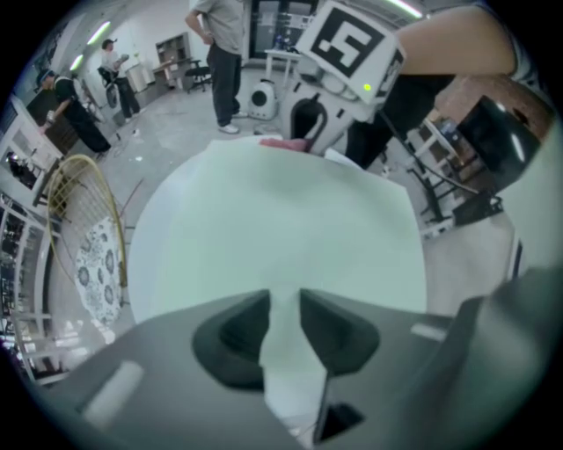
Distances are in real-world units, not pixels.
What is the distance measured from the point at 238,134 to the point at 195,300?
1540 mm

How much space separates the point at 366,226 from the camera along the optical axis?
0.144 meters

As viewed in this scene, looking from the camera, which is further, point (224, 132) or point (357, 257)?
point (224, 132)

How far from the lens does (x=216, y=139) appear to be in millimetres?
1136

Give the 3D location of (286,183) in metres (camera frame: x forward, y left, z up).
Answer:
(0.149, -0.004, 0.049)

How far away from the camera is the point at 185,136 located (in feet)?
3.666

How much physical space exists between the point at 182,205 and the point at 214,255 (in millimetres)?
71

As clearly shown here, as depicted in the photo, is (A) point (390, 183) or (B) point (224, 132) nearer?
(A) point (390, 183)

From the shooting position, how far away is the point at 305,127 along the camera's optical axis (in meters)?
0.173

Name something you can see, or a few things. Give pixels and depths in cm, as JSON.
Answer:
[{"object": "board", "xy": [282, 228], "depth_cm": 13.4}]

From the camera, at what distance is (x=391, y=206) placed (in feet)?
0.514

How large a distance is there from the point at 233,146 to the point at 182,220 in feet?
0.370

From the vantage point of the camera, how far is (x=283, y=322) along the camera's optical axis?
0.110 meters

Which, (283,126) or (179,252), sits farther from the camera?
(283,126)

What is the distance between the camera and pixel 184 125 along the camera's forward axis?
1.182m

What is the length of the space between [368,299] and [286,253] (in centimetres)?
10.4

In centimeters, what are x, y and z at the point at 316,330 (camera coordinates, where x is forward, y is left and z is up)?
(8.5, -2.5, -8.0)

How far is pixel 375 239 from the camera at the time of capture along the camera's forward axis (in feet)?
0.461
